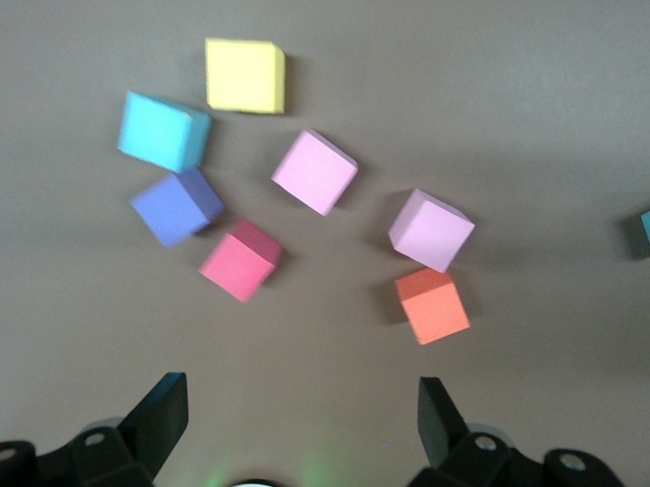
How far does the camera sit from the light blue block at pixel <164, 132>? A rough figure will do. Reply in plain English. 15 inches or so.
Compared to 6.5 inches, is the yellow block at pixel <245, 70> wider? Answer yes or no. no
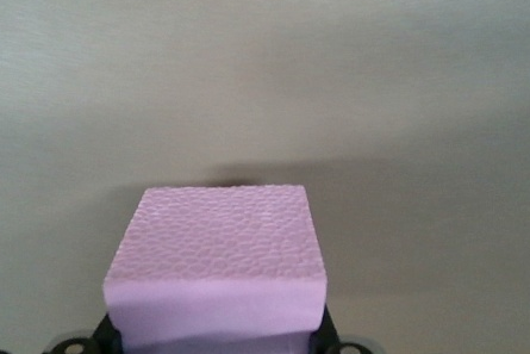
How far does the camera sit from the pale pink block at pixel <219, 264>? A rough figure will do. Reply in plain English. 5 inches or so.
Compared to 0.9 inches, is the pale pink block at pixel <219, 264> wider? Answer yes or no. yes
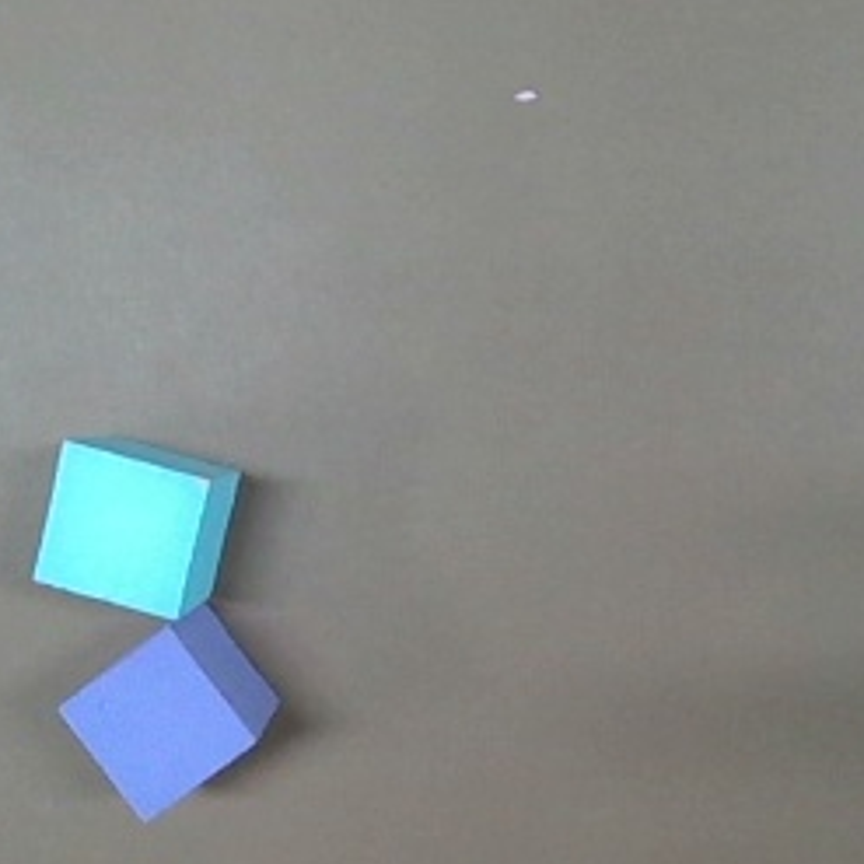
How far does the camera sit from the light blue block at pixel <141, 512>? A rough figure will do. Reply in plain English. 21 inches or so.
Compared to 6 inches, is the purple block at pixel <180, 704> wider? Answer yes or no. no
